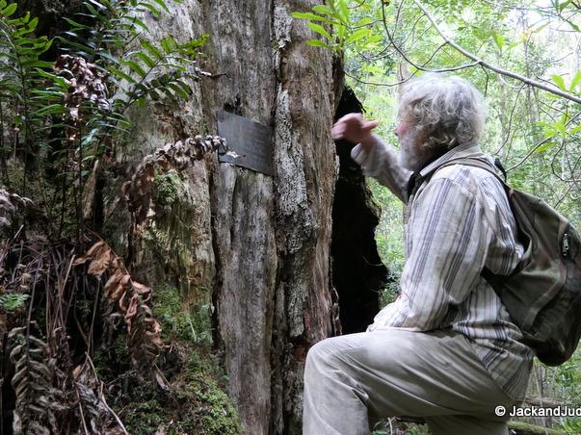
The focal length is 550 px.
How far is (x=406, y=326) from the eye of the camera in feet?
8.19

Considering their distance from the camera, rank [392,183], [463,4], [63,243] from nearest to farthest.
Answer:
1. [63,243]
2. [392,183]
3. [463,4]

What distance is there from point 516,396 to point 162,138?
2.22 meters

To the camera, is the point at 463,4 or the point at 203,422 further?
the point at 463,4

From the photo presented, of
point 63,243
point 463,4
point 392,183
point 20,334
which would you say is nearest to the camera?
point 20,334

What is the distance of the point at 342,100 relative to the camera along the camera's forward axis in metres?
6.43

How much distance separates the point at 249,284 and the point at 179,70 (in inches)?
57.6

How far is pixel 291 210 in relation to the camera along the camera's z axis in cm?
388

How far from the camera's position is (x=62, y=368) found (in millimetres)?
2372

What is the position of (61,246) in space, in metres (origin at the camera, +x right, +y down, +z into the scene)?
(-1.15, 0.15, 2.69)

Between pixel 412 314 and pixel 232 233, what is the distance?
4.76ft

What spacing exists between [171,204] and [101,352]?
0.83 meters

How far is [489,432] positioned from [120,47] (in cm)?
281

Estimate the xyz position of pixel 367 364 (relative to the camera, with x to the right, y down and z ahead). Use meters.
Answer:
(0.33, 0.64, 2.41)

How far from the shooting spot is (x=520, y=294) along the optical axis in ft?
8.40

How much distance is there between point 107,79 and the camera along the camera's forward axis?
2805 mm

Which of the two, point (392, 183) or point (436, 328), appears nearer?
point (436, 328)

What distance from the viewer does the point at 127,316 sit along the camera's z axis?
7.54ft

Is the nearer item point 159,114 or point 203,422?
point 203,422

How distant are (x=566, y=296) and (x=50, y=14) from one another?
3467mm

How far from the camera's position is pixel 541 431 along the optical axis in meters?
7.23

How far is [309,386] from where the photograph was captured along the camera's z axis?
2.48 meters

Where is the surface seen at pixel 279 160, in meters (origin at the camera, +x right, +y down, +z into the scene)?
(-0.08, -0.41, 3.94)
